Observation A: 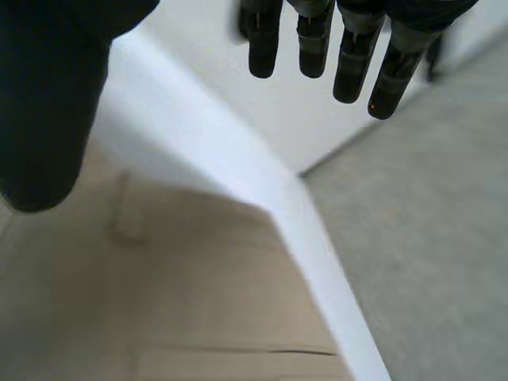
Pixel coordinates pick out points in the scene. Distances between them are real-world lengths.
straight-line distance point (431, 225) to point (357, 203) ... 17.1 cm
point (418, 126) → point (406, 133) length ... 2.7 cm
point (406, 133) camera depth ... 74.7 cm
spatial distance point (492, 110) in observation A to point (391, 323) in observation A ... 47.9 cm
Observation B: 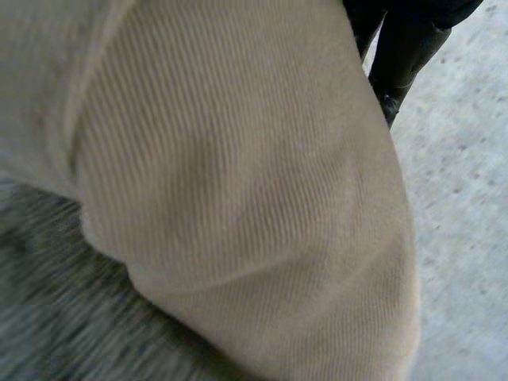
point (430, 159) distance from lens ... 48.7 cm
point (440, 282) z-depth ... 44.1 cm
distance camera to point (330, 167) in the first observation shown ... 85.8 cm
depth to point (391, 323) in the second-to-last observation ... 56.8 cm
